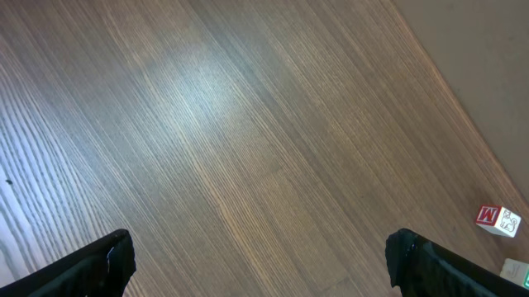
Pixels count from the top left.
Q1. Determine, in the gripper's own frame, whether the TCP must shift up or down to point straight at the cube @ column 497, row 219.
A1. down

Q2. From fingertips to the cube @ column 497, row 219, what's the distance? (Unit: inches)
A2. 15.8

